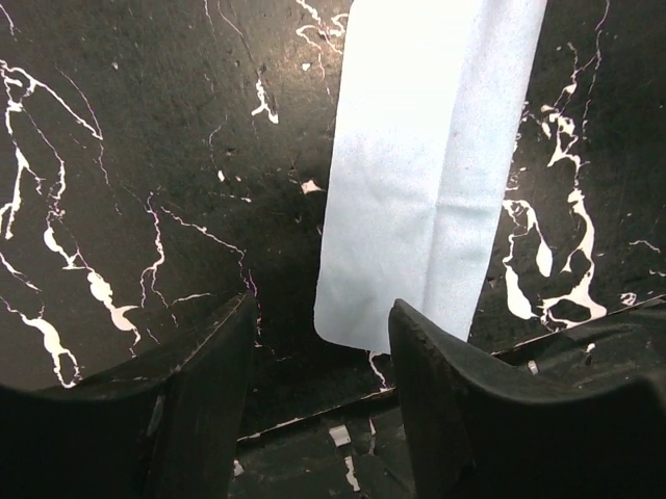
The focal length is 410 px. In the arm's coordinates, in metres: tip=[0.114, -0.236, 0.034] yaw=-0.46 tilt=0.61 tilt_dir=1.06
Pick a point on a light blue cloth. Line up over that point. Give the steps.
Light blue cloth: at (427, 177)
Going straight down, the gripper lands at: (319, 285)
Offset right in the image ≈ 0.041 m
Offset up in the image ≈ 0.045 m
Image right, in the arm's axes = (cos(yaw), sin(yaw)) = (cos(-0.46), sin(-0.46)) = (0.896, -0.444)
Image up, in the arm's axes = (-sin(yaw), cos(yaw)) = (0.444, 0.896)
Move = offset right × image right + offset up × image up = 0.041 × (0.896, -0.444) + 0.045 × (0.444, 0.896) = (0.057, 0.022) m
Goal = tip + move = (0.114, -0.236) + (0.057, 0.022) = (0.171, -0.214) m
Distance to move = √(0.057² + 0.022²) = 0.061 m
Lined up before moving (within 0.02 m)? 0.061 ≥ 0.02, so no
